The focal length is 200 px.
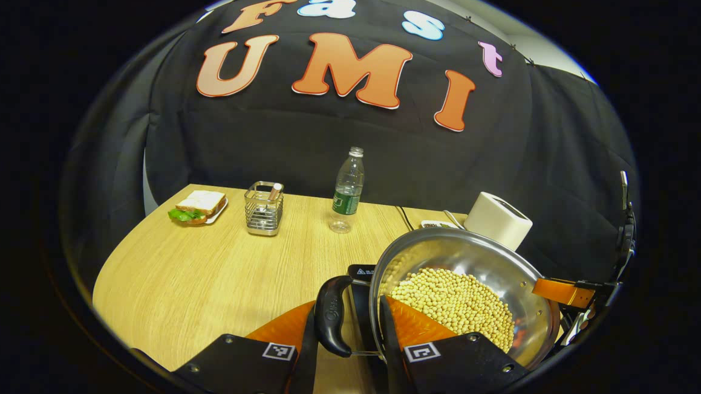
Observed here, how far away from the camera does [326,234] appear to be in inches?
17.99

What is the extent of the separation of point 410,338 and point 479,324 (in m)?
0.173

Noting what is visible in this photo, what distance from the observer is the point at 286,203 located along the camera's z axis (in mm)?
562

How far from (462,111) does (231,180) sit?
1.002 metres

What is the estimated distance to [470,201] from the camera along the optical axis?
2.791 feet

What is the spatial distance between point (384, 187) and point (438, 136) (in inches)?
12.73

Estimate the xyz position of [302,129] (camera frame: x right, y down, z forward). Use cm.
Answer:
(-16.6, -26.9, 61.7)

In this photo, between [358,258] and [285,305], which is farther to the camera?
[358,258]

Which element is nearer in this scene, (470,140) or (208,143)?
(208,143)

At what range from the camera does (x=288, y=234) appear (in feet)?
1.401

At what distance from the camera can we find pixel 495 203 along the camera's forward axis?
48.1cm

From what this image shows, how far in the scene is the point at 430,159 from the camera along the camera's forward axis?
72.4cm

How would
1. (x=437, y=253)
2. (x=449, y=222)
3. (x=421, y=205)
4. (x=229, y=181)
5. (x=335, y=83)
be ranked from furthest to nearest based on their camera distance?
1. (x=421, y=205)
2. (x=229, y=181)
3. (x=449, y=222)
4. (x=335, y=83)
5. (x=437, y=253)

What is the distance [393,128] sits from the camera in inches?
25.57

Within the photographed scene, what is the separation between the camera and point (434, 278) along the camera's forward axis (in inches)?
8.78

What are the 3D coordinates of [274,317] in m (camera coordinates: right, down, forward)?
(-0.114, 0.204, 0.220)

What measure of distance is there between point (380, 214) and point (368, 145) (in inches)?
11.11

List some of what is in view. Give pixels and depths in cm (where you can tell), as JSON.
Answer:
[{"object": "water bottle", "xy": [347, 190]}, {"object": "wire holder", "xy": [264, 208]}, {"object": "plate", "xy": [216, 214], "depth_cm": 40.4}]
